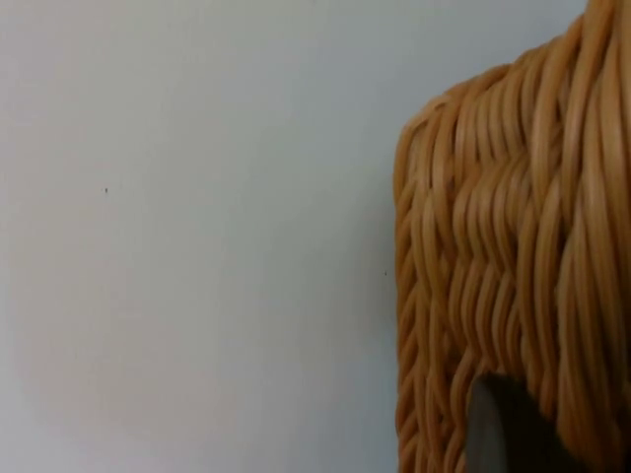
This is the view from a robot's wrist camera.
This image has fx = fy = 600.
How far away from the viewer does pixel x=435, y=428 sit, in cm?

Depth: 14.5 cm.

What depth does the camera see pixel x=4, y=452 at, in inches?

7.1 in, roughly.

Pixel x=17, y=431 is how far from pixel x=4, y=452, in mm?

Around 7 mm.

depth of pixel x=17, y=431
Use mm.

It's 182 mm away.

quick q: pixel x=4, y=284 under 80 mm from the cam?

Nope

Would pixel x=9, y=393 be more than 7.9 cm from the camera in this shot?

Yep

